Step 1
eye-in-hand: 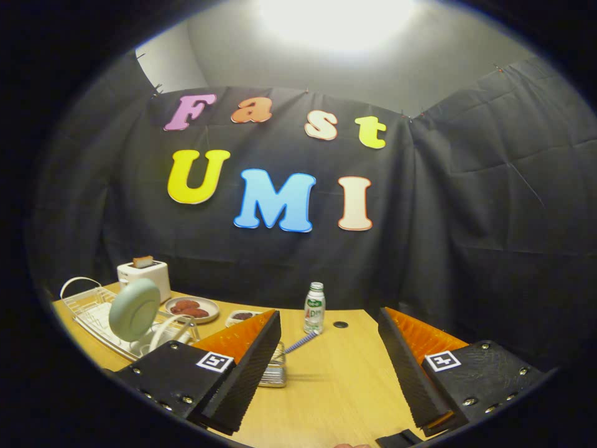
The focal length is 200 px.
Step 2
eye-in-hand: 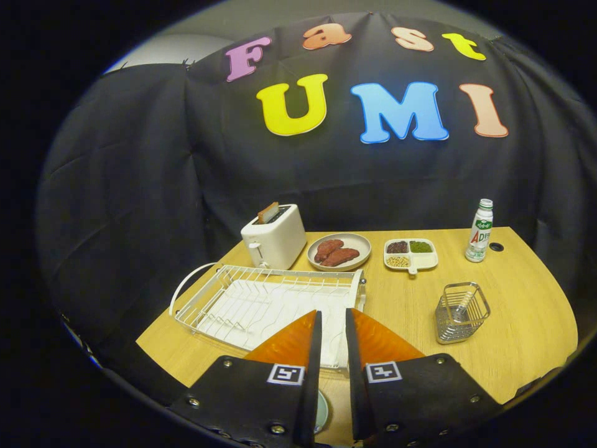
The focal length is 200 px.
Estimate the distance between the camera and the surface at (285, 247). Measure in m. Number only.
0.601
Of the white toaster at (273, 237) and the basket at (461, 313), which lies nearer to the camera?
basket
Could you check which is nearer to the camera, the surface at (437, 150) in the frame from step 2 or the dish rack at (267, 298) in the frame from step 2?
dish rack at (267, 298) in the frame from step 2
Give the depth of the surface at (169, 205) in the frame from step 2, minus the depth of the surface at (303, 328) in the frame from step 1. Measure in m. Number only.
0.245
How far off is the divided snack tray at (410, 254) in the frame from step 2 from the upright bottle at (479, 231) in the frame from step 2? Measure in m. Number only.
0.217
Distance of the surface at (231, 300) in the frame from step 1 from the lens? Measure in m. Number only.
0.847
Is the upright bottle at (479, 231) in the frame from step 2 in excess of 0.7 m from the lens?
No.
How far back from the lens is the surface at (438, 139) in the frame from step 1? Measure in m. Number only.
0.804
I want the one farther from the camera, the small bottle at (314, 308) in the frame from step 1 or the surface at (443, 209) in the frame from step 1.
surface at (443, 209) in the frame from step 1
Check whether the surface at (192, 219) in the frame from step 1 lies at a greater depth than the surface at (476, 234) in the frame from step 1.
Yes.
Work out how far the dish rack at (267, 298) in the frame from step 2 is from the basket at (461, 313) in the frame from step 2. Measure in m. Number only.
0.455
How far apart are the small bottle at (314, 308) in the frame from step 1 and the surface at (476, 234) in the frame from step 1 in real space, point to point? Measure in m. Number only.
0.690
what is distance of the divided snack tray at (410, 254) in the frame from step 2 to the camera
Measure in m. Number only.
0.511
